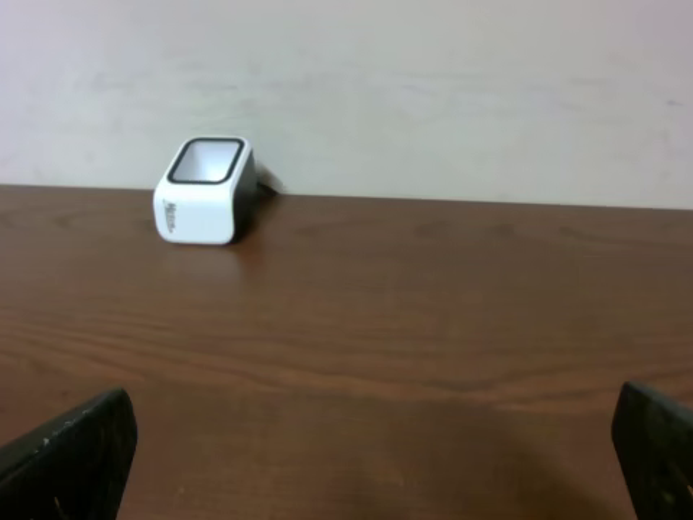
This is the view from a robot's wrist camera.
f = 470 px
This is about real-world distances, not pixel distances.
Query: need distance pixel x=282, y=467 to pixel x=199, y=70
Result: 18.5 inches
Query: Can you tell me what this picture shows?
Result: A small white device with a dark-rimmed window on top sits near the back of a brown wooden surface against a pale wall, with two dark gripper fingers at the lower corners.
Query: Now find how far the pale wall at x=493, y=88 is from the scanner at x=207, y=192.
Result: 12.9 inches
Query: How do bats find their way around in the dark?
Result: Many bats use echolocation, making high-pitched sounds and listening for the echoes.
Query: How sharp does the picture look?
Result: Somewhat soft and slightly blurry
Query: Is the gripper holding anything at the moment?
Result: No, nothing
